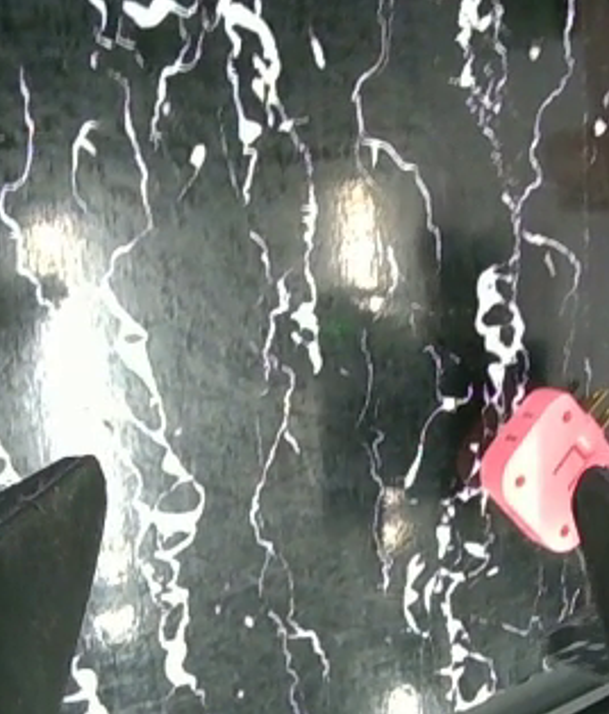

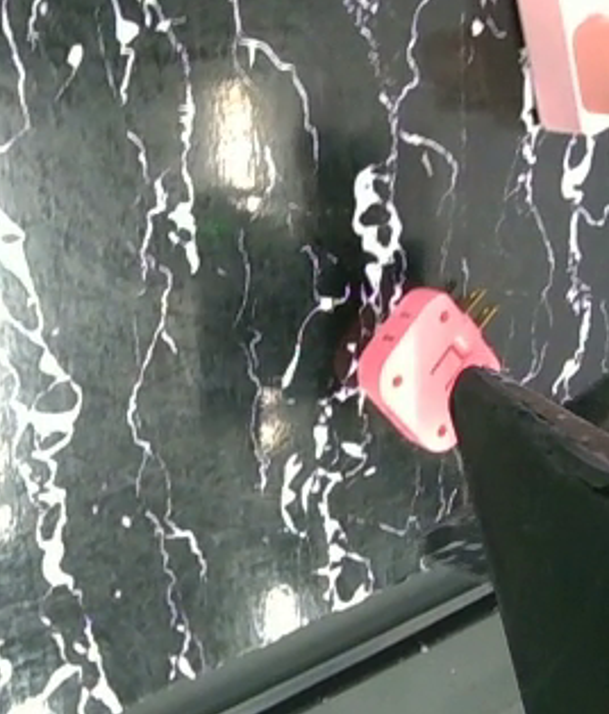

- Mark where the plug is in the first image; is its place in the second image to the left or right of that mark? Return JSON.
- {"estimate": "left"}
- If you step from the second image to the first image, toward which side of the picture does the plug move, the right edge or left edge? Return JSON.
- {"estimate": "right edge"}
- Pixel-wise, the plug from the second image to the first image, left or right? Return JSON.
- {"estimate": "right"}
